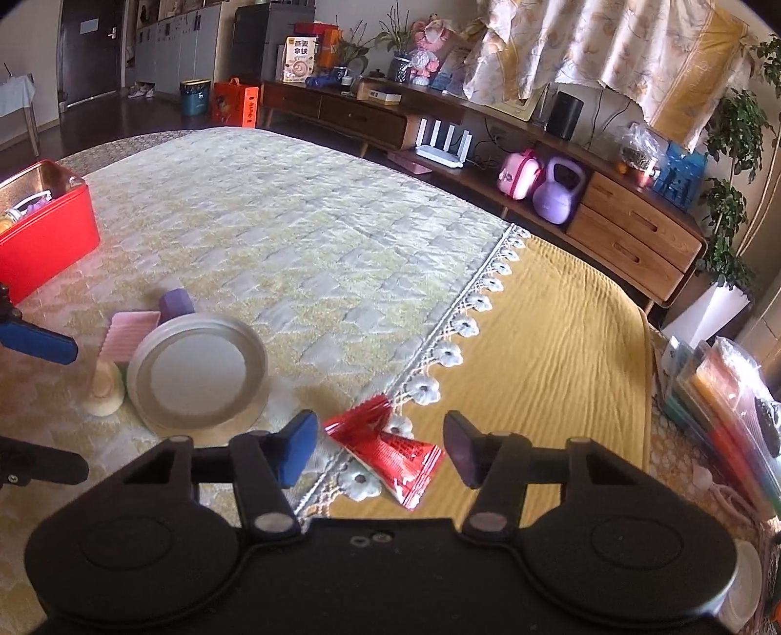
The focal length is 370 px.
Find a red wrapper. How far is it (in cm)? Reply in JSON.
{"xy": [405, 464], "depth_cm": 16.3}
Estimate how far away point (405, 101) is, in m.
1.536
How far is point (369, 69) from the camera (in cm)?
171.0
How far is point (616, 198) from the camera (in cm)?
107.0
